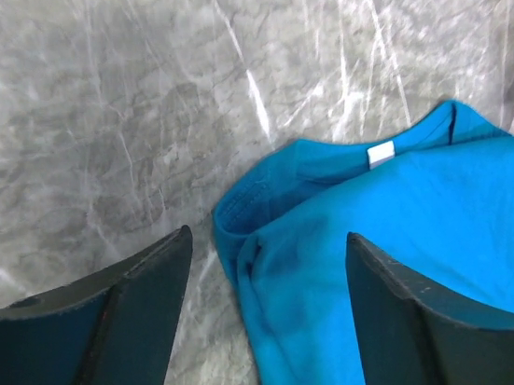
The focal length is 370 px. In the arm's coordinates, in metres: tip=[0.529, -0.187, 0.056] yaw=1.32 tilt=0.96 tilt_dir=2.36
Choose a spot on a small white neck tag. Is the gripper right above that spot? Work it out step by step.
Small white neck tag: at (383, 151)
Where the gripper would land: (229, 226)
Gap right in the picture ≈ 0.107 m
Gap up in the picture ≈ 0.039 m
Picture right, in the arm's axes = (cos(yaw), sin(yaw)) = (cos(1.32), sin(1.32)) = (0.248, 0.969)
Picture up, in the arm's axes = (-sin(yaw), cos(yaw)) = (-0.969, 0.248)
Move = gap right × picture right + gap up × picture up = 0.107 × (0.248, 0.969) + 0.039 × (-0.969, 0.248) = (-0.011, 0.113) m
Goal = tip + move = (0.529, -0.187) + (-0.011, 0.113) = (0.518, -0.074) m
Distance to move = √((-0.011)² + 0.113²) = 0.114 m
Lined up (within 0.02 m)? 0.114 ≥ 0.02, so no
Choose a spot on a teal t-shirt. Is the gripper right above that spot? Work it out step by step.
Teal t-shirt: at (446, 206)
Where the gripper would land: (229, 226)
Gap right in the picture ≈ 0.161 m
Gap up in the picture ≈ 0.001 m
Picture right, in the arm's axes = (cos(yaw), sin(yaw)) = (cos(1.32), sin(1.32)) = (0.248, 0.969)
Picture up, in the arm's axes = (-sin(yaw), cos(yaw)) = (-0.969, 0.248)
Move = gap right × picture right + gap up × picture up = 0.161 × (0.248, 0.969) + 0.001 × (-0.969, 0.248) = (0.039, 0.156) m
Goal = tip + move = (0.529, -0.187) + (0.039, 0.156) = (0.568, -0.031) m
Distance to move = √(0.039² + 0.156²) = 0.161 m
Lined up (within 0.02 m)? 0.161 ≥ 0.02, so no
